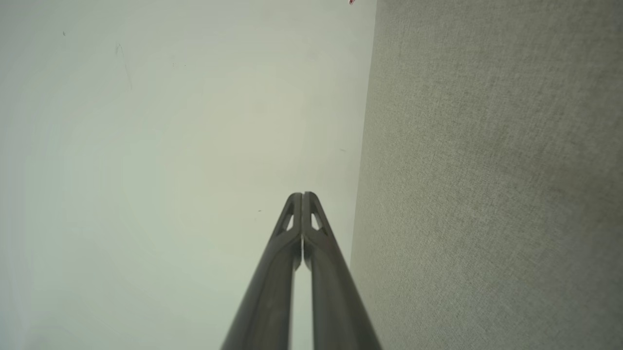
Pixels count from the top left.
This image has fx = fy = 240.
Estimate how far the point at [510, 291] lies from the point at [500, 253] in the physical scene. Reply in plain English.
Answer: I'd say 2.4 cm.
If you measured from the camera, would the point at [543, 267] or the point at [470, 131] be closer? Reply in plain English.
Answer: I'd say the point at [543, 267].
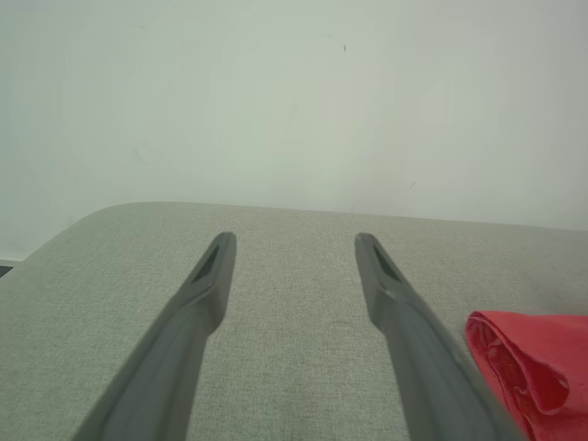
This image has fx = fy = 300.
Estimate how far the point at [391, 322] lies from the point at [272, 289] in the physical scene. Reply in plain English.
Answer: I'd say 22.0 cm.
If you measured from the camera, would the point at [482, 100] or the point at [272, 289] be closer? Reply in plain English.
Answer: I'd say the point at [272, 289].
